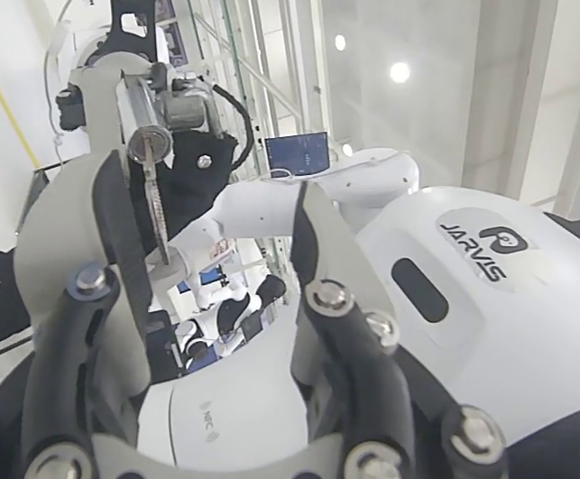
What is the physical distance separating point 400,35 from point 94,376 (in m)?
5.48

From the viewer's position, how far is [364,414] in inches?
2.86

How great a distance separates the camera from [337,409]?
0.08 metres

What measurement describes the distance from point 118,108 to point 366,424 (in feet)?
0.53

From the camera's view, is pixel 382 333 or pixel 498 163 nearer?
pixel 382 333

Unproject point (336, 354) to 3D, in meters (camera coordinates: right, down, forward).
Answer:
(0.008, 0.021, 0.083)

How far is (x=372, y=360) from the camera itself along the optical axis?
83 mm

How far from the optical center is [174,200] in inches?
8.12

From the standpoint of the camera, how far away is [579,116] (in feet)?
15.09

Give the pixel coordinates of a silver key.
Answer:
(155, 203)

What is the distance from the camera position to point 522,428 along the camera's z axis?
32.7cm

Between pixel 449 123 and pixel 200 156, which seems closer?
pixel 200 156

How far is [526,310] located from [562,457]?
10.1 cm

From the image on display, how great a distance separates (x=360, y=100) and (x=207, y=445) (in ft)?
18.33

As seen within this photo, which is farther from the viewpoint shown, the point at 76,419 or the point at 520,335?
the point at 520,335

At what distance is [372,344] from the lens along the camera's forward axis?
86 mm

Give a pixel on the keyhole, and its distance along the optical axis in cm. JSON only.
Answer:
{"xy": [151, 140], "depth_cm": 15.8}

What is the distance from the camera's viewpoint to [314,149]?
4.70m

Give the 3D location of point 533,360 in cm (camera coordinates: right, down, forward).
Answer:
(16.7, 8.2, 33.1)
